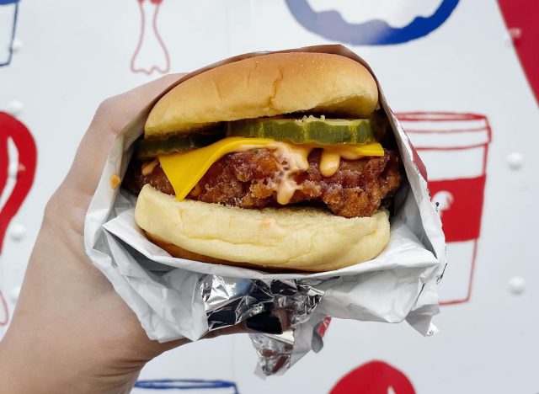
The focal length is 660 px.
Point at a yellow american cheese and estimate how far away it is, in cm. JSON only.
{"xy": [213, 152], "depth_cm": 27.3}
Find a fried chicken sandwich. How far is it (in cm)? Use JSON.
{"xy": [268, 166], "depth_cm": 26.5}
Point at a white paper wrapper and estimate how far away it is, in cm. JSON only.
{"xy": [339, 288], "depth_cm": 28.9}
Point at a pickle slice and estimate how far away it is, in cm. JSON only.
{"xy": [304, 130], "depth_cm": 26.3}
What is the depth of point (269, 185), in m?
0.265
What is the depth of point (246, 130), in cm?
27.5
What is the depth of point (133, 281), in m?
0.288
